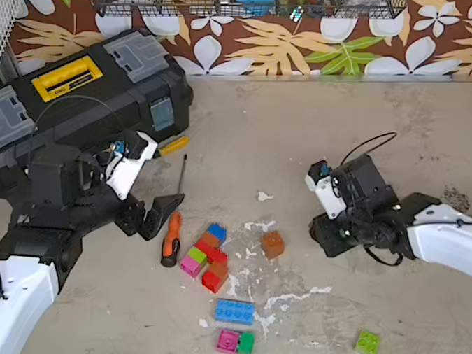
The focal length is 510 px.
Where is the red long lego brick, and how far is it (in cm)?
(213, 253), 92.3 cm
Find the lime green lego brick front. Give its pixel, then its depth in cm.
(368, 344), 83.7 cm
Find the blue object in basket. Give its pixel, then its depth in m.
(256, 0), 0.961 m
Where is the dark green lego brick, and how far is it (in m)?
(245, 343), 0.835 m
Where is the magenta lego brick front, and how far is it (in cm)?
(227, 342), 83.5 cm
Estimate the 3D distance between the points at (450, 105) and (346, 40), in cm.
29.0
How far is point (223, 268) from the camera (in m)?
0.909
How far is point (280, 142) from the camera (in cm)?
111.9
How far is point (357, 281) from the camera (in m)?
0.924
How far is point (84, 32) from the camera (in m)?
1.176
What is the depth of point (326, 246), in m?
0.813
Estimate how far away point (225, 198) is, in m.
1.024
